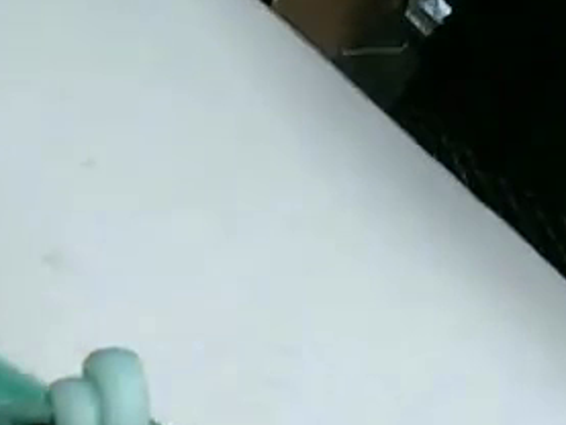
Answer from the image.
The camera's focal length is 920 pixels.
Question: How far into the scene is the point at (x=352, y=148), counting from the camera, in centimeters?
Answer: 51.1 centimeters.

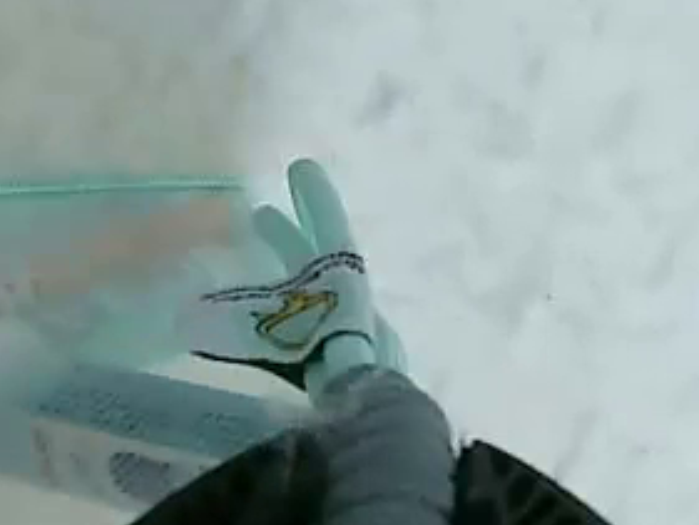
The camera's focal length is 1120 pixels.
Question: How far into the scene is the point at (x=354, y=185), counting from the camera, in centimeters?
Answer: 27.6 centimeters.

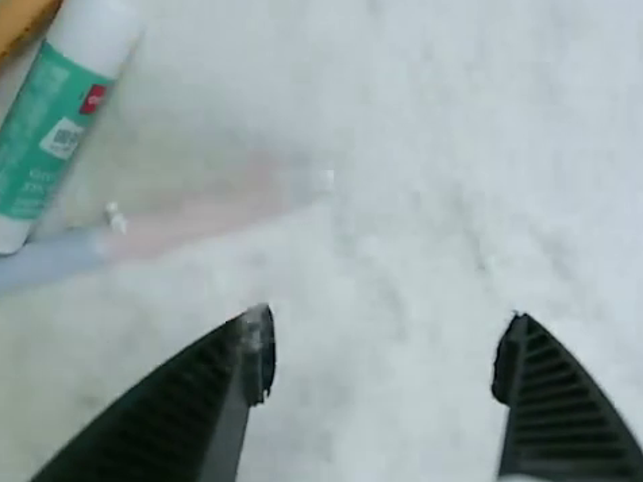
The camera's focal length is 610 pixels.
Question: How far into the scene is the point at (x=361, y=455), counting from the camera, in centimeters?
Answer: 21.6 centimeters.

